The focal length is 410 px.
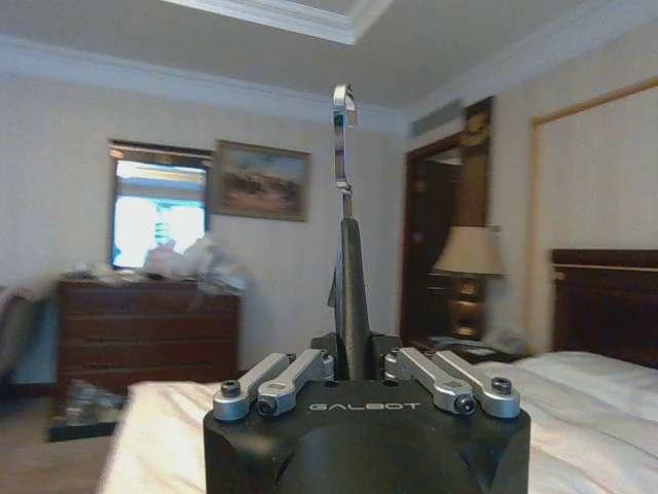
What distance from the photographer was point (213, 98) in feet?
10.801

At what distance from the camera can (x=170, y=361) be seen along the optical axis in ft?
9.011

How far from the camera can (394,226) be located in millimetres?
3908

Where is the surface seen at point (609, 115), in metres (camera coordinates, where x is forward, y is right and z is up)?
(2.059, 1.421, 0.697)

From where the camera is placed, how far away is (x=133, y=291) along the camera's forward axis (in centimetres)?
265.8

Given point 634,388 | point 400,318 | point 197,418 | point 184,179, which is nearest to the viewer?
point 197,418

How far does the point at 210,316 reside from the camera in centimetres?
283.3

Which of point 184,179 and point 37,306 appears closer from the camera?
point 37,306

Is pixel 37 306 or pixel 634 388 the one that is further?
pixel 37 306

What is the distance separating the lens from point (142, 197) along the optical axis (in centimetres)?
308.2

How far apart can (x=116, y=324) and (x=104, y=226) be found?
82.6cm

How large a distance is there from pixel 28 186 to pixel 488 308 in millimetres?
3338

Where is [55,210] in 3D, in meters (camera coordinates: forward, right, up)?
(2.902, -1.996, 0.300)

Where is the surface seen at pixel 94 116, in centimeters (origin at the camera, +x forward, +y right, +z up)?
(298.2, -176.1, 100.2)

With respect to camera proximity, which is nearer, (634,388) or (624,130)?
(634,388)

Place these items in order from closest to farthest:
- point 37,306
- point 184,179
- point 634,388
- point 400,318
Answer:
1. point 634,388
2. point 37,306
3. point 184,179
4. point 400,318

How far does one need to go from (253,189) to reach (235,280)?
2.937 ft

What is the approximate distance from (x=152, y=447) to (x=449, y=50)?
9.218ft

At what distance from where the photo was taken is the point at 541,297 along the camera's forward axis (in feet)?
7.848

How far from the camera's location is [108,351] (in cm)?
261.5

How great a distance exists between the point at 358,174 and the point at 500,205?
55.77 inches

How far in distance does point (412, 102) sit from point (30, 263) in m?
3.327

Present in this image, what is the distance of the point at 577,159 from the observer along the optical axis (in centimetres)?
221.3
